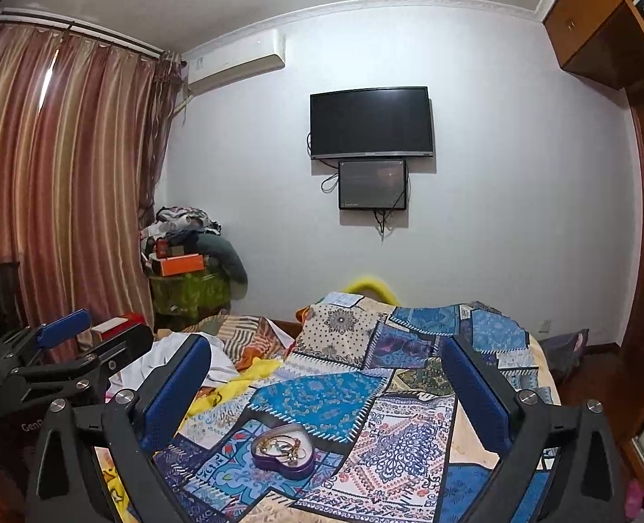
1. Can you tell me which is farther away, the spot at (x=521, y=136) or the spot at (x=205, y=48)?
the spot at (x=205, y=48)
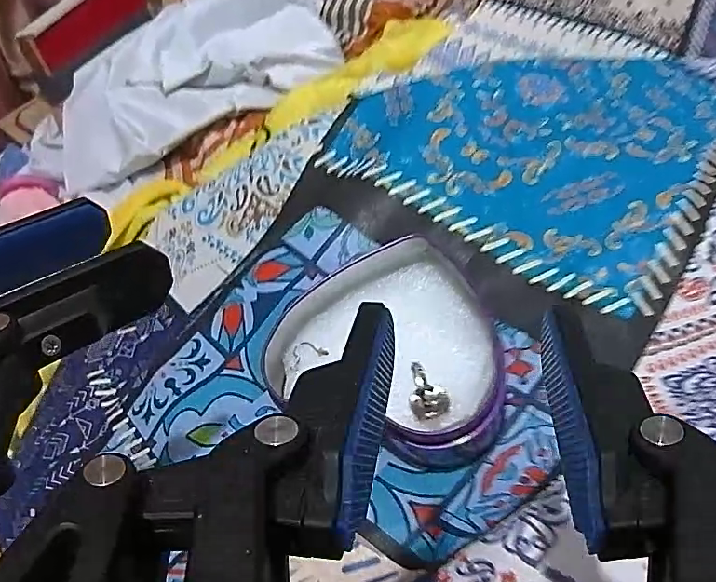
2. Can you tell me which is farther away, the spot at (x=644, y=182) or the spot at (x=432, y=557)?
the spot at (x=644, y=182)
